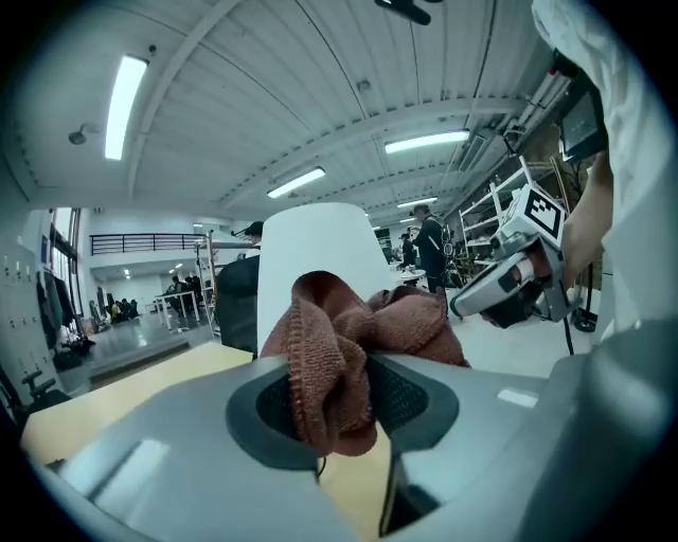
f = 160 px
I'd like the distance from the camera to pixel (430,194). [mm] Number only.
4369

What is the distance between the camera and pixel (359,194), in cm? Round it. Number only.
392

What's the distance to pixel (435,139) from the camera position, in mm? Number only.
1572

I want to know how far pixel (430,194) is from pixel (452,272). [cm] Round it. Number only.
379

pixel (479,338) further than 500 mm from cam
Yes.

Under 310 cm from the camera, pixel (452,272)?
Yes.

